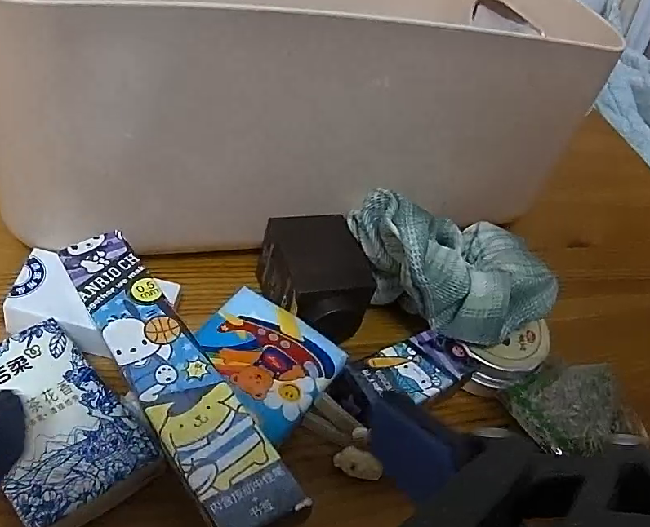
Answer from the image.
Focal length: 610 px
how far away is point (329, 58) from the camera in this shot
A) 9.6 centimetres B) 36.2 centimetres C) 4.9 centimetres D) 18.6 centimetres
D)
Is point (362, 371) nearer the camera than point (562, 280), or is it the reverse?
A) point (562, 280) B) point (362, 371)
B)
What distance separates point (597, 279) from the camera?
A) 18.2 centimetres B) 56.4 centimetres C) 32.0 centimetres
C)
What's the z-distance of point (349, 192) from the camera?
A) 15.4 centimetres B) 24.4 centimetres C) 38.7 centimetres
B)
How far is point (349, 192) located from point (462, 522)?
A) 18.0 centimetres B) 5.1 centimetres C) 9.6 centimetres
A)
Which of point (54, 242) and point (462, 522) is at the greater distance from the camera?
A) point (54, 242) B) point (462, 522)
A)
